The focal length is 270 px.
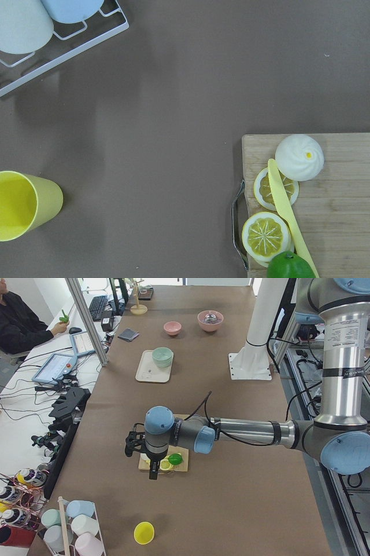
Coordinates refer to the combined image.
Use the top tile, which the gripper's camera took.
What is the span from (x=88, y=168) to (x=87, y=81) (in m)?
0.129

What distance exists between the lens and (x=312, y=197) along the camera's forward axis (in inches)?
13.87

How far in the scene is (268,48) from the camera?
40.1cm

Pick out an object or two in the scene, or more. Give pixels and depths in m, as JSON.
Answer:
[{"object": "yellow cup", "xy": [23, 205], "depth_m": 0.362}, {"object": "bun", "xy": [299, 157], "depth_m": 0.323}]

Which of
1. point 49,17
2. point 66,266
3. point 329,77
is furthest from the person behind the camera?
point 329,77

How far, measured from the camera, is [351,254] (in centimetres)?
34.3

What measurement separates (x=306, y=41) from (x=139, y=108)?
0.267 m

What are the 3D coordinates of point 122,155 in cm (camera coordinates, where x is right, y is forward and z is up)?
(-8.9, 38.2, -2.0)

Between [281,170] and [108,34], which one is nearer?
[281,170]

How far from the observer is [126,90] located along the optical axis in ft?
1.300

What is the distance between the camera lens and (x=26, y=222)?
0.352 m

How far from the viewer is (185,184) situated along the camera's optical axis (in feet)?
1.226

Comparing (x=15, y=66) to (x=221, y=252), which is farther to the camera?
(x=15, y=66)

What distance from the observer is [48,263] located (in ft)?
1.189

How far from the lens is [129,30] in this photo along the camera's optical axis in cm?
41.0

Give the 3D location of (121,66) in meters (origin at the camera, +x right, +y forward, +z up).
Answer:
(-0.095, 0.402, 0.110)

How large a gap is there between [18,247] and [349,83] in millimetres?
521

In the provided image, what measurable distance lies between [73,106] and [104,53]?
0.299 feet
